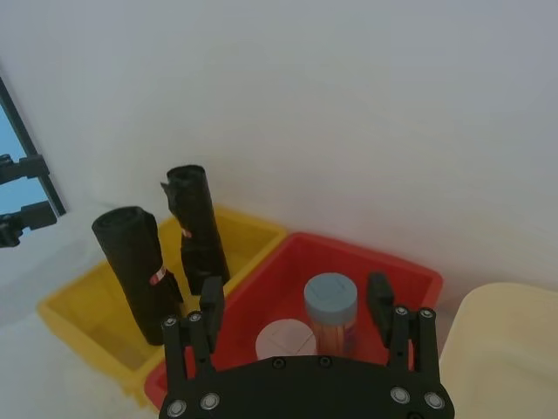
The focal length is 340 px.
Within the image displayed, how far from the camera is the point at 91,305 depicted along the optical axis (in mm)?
408

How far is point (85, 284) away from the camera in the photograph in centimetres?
39.9

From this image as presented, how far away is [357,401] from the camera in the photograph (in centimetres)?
9.7

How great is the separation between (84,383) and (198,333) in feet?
1.036

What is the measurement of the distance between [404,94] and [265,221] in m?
0.250

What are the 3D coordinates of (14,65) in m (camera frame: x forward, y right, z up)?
(0.619, -0.485, 0.263)

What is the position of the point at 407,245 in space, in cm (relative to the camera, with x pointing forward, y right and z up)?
(37.5, 13.9, -4.0)

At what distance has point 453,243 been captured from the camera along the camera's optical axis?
34.0 cm

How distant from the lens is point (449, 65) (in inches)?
10.55

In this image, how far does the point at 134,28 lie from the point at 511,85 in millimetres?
421

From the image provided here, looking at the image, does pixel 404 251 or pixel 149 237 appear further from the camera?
pixel 404 251

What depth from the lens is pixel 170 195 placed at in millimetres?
378

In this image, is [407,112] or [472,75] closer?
[472,75]

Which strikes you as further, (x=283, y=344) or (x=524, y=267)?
(x=524, y=267)

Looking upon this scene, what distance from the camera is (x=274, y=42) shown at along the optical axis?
344 millimetres

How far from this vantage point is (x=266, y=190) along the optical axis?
0.453m

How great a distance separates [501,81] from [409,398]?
0.825 feet

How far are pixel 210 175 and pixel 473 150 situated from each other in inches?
13.27

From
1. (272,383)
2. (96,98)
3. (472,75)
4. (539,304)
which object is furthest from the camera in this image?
(96,98)

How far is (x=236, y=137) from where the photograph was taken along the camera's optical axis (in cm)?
43.5

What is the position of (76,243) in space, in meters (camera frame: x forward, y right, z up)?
(0.572, -0.344, -0.058)

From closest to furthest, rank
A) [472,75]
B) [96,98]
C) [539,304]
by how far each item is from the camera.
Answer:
[472,75], [539,304], [96,98]

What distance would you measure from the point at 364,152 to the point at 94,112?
1.506 ft
